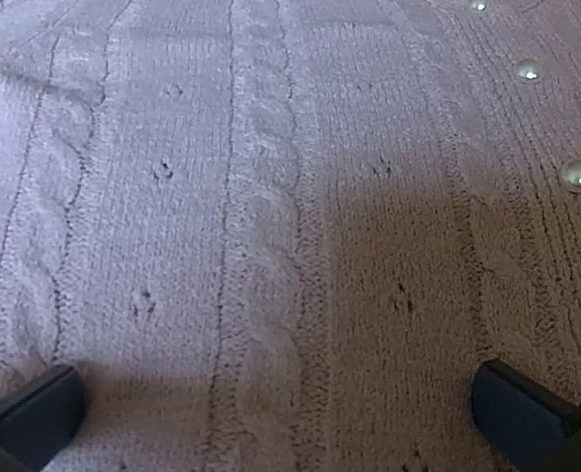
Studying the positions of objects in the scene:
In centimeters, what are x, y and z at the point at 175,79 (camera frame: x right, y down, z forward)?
(-4.5, -6.1, 22.9)

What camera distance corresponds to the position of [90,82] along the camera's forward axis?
22.9 cm

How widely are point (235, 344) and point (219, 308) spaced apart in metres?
0.012

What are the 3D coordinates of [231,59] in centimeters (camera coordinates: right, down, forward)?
(-2.4, -7.1, 23.8)

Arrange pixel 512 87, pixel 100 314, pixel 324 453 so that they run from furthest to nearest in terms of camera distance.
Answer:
pixel 512 87 → pixel 100 314 → pixel 324 453

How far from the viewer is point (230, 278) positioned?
0.164m

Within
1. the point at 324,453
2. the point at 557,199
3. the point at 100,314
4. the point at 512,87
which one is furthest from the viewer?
the point at 512,87

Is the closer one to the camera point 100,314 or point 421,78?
point 100,314

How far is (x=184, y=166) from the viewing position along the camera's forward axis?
0.194m

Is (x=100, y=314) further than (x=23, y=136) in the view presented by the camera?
No

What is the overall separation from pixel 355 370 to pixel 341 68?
0.435 feet

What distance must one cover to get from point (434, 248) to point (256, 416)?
0.233 feet

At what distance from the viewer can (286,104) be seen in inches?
8.54

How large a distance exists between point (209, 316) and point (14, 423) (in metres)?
0.065

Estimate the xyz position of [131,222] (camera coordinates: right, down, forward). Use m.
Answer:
(-0.047, -0.004, 0.178)

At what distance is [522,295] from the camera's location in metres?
0.160

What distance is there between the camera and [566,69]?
9.38 inches

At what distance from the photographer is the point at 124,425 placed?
0.134 metres

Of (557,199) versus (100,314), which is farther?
(557,199)

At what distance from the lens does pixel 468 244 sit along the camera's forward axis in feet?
0.566

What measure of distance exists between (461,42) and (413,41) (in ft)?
0.072

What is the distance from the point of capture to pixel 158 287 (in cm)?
16.2

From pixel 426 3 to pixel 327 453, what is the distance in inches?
8.81
